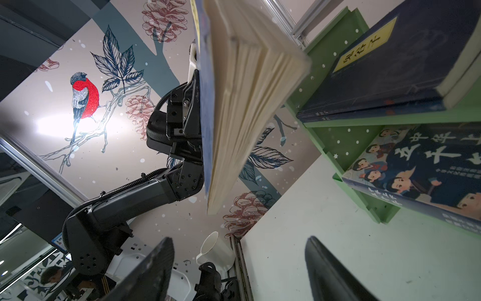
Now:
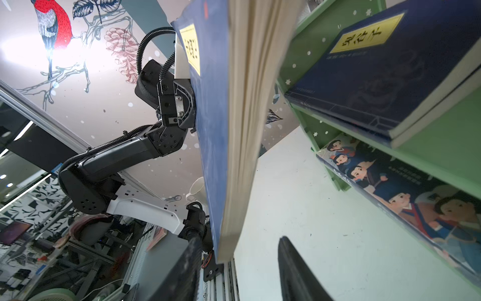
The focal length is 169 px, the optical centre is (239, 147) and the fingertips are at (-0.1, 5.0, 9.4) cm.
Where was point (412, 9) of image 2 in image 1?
[403, 10]
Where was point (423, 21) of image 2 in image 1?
[421, 10]
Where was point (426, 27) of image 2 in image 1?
[427, 12]
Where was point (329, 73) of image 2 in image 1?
[339, 83]
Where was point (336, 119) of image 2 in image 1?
[362, 110]
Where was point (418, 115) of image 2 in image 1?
[465, 65]
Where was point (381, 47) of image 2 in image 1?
[386, 44]
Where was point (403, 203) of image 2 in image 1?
[478, 205]
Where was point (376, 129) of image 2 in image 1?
[416, 96]
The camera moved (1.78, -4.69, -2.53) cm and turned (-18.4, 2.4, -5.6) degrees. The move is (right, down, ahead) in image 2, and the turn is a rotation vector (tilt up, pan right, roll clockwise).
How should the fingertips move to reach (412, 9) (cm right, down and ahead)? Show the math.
Same point in image 1: (403, 10)
Lens distortion: small
Without the rotation = (403, 10) rotated by (18.4, -2.4, 5.6) degrees = (470, -78)
Disparity in y = -78 - 9 = -87 px
Pixels from centre = -78 - 147 = -225 px
Depth = (focal length * move down - pixels from centre * move ahead) / disparity = (169 * (-4.69) - (-225) * (-2.53)) / (-87) = (-792.61 - 569.25) / (-87) = -1361.86 / (-87) = 15.7 cm
Right of the camera ~ 16.1 cm
Down from the camera ~ -12.1 cm
Offset = (right, down, depth) - fingertips = (16.1, -12.1, 15.7) - (-0.1, 5.0, 9.4) = (16.2, -17.1, 6.3) cm
Is that point where the fingertips would close? no
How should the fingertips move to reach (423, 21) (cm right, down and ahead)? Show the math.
Same point in image 1: (421, 10)
Lens distortion: small
Without the rotation = (421, 10) rotated by (18.4, -2.4, 5.6) degrees = (491, -74)
Disparity in y = -74 - 21 = -95 px
Pixels from centre = -74 - 147 = -221 px
Depth = (focal length * move down - pixels from centre * move ahead) / disparity = (169 * (-4.69) - (-221) * (-2.53)) / (-95) = (-792.61 - 559.13) / (-95) = -1351.74 / (-95) = 14.2 cm
Right of the camera ~ 15.5 cm
Down from the camera ~ -10.0 cm
Offset = (right, down, depth) - fingertips = (15.5, -10.0, 14.2) - (-0.1, 5.0, 9.4) = (15.6, -15.0, 4.8) cm
Is that point where the fingertips would close? no
